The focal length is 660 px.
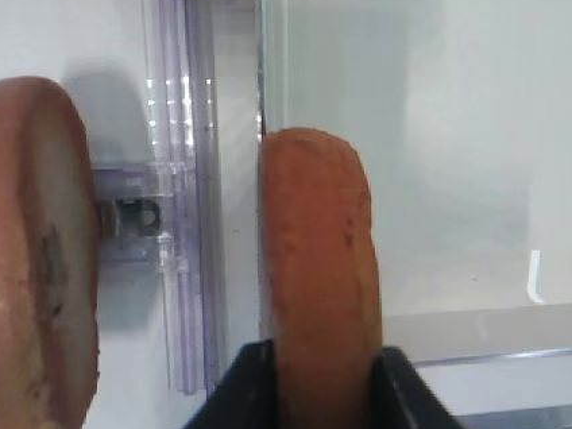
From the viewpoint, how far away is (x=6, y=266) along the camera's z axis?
13.0 cm

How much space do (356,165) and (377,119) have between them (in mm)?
121

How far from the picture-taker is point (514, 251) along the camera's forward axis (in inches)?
9.93

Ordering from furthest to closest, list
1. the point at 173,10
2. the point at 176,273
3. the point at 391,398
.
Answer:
1. the point at 176,273
2. the point at 173,10
3. the point at 391,398

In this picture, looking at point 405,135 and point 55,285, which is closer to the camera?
point 55,285

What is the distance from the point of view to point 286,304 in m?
0.103

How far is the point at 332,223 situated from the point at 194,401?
0.163m

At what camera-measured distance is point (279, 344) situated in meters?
0.103

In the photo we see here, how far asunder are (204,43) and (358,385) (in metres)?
0.148

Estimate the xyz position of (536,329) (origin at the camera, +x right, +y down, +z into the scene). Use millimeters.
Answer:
(96, 44, 249)

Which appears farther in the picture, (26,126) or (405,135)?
(405,135)

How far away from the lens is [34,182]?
14.0 centimetres

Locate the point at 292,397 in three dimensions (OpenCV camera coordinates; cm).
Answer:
(0.1, 2.8, 10.2)

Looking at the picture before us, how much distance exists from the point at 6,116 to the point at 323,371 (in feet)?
0.286

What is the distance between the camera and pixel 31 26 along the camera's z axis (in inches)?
8.35

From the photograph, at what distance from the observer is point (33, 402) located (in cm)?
13.8

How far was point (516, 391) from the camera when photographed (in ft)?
0.882

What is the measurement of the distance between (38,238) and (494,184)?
0.167 m

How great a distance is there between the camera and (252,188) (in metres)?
0.232

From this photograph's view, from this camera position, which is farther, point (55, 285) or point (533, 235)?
point (533, 235)

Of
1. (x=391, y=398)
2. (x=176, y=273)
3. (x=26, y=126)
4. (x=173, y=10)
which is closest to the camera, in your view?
(x=391, y=398)

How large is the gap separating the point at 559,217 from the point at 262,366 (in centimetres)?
18.3

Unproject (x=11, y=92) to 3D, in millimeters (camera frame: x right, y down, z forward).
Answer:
(-60, -27, 149)
